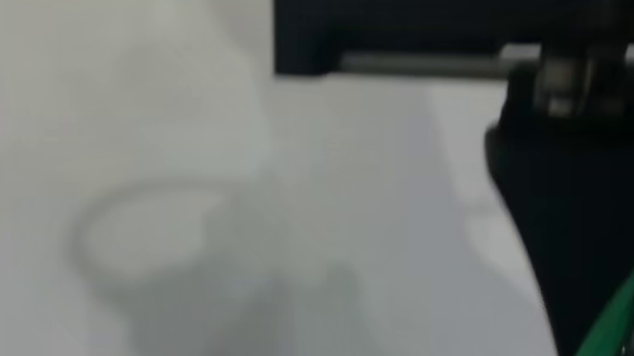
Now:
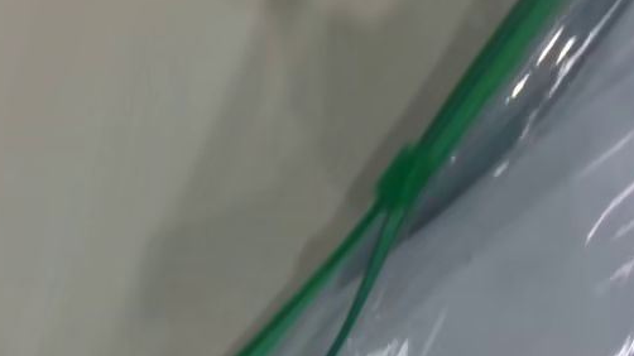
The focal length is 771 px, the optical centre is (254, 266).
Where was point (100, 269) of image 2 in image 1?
out of view
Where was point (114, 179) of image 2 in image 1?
out of view
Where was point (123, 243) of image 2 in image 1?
out of view
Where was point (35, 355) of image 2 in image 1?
out of view
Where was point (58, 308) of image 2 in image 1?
out of view
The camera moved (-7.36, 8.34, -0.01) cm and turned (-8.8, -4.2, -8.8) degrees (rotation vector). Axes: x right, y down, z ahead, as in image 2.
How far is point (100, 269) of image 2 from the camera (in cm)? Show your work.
Match in image 1: out of view, so can't triangulate
Estimated depth ≈ 20.6 cm
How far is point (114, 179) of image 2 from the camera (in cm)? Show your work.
Match in image 1: out of view, so can't triangulate
Estimated depth ≈ 20.8 cm
